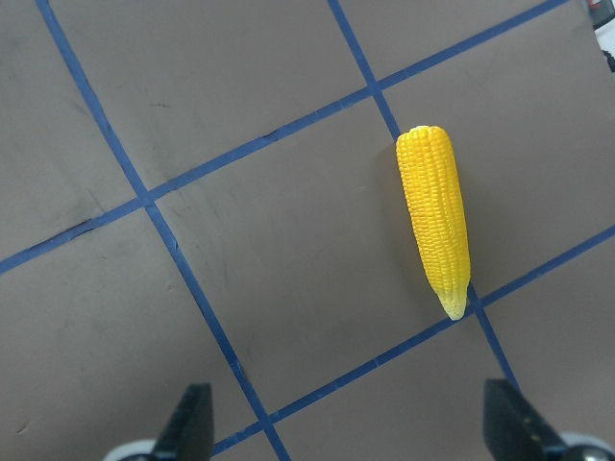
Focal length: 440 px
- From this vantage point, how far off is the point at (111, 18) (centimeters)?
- Approx. 39.8 centimeters.
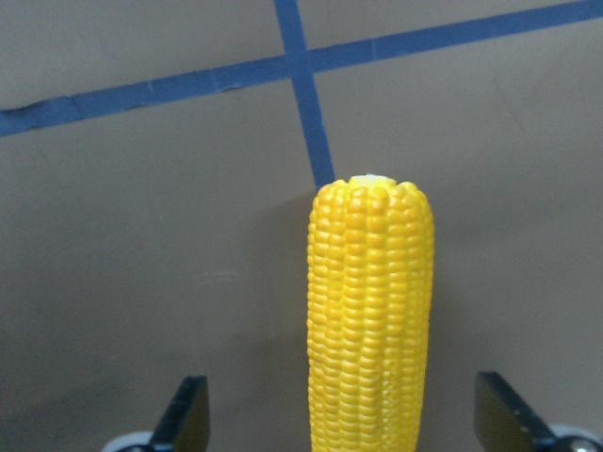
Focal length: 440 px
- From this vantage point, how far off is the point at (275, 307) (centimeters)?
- Approx. 19.5 centimeters.
